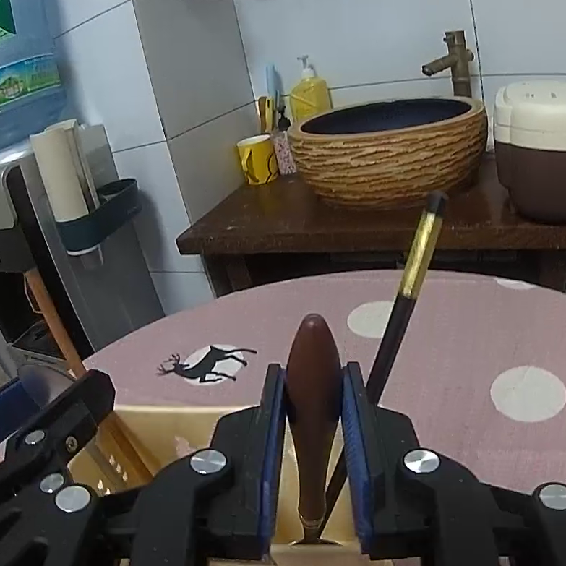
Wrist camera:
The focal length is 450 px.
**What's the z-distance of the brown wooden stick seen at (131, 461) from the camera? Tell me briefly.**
It's 20.0 centimetres away.

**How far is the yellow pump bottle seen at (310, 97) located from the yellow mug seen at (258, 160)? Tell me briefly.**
It's about 20.1 centimetres.

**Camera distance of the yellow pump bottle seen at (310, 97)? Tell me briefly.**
It's 102.4 centimetres away.

